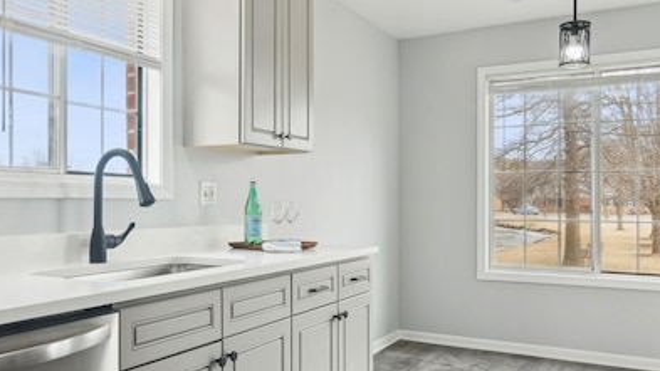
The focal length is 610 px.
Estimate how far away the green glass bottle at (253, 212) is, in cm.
301.4
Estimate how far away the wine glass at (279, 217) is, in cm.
323.8
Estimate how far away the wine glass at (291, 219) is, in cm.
327.2
